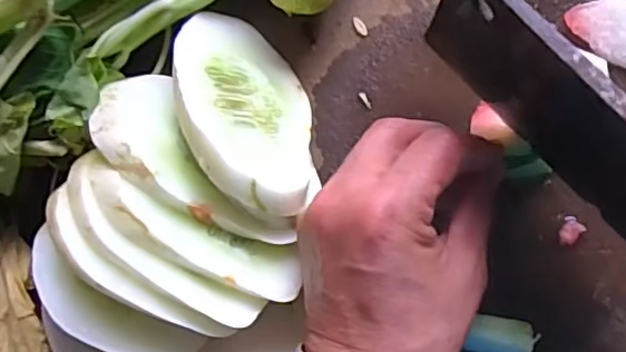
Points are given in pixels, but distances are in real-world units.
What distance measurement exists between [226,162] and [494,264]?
0.430 ft

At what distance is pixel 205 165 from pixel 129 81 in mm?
73

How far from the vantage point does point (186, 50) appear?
294mm

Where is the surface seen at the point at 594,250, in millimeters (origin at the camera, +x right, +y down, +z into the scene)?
(133, 35, 291)

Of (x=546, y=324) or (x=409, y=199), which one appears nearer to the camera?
(x=409, y=199)

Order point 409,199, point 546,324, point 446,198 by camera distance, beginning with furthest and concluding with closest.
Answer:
1. point 546,324
2. point 446,198
3. point 409,199

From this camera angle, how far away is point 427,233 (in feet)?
0.768

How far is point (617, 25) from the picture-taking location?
29.4 cm

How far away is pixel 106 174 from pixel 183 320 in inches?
2.93

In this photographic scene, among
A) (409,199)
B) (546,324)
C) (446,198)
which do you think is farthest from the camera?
(546,324)

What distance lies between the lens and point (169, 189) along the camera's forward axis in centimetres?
27.9

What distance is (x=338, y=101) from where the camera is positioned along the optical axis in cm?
32.0

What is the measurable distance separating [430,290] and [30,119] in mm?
198

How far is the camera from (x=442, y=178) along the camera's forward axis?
0.240 metres

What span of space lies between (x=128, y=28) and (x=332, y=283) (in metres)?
0.165

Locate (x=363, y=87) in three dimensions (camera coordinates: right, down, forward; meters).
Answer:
(0.026, -0.045, 0.320)

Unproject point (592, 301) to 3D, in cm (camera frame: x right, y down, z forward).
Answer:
(13.1, 5.9, 28.9)

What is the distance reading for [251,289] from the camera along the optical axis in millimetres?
273

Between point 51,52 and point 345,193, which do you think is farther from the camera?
point 51,52

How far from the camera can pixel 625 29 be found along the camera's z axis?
11.55 inches

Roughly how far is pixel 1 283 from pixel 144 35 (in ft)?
0.500

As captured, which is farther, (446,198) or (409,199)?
(446,198)

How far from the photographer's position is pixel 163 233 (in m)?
0.273
